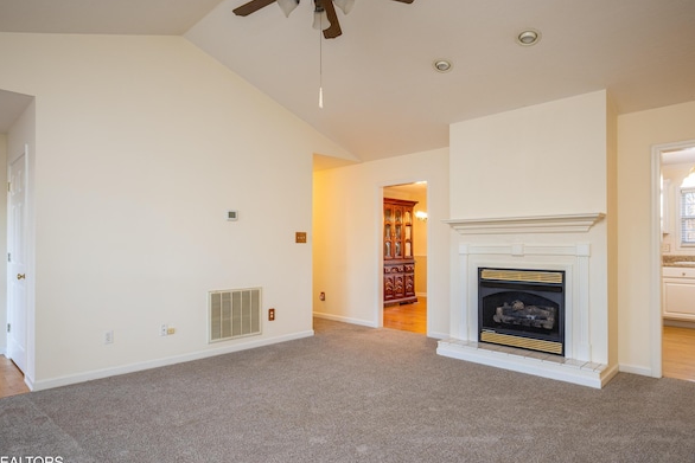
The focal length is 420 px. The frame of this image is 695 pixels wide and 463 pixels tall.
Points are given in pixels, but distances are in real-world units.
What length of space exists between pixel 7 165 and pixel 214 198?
2.25m

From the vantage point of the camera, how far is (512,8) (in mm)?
3093

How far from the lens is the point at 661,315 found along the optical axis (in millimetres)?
3946

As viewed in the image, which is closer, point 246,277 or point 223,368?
point 223,368

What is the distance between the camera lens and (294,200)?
5312 millimetres

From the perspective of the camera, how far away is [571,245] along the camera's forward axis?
399cm

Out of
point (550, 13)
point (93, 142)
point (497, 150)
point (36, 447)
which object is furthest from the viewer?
point (497, 150)

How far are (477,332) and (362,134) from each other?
275 cm

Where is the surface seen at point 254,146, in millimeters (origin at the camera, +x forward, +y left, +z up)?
(4895, 1092, 999)

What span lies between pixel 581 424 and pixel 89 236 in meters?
4.12

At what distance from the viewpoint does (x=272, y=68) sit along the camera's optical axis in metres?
4.44

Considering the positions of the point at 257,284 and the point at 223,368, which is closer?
the point at 223,368

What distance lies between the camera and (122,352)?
3833 mm

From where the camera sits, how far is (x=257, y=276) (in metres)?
4.90

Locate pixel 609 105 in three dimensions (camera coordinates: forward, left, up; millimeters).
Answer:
(3824, -2329, 1121)

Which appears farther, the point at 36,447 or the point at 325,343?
the point at 325,343

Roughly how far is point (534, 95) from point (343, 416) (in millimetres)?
3304

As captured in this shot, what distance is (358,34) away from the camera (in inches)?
144

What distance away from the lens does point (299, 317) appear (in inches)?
209

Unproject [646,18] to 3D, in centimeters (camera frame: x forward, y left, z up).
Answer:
(294, -205, 146)

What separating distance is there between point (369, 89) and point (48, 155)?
3.03m

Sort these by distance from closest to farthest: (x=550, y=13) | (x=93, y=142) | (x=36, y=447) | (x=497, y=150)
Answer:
(x=36, y=447) → (x=550, y=13) → (x=93, y=142) → (x=497, y=150)

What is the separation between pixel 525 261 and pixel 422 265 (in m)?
4.87
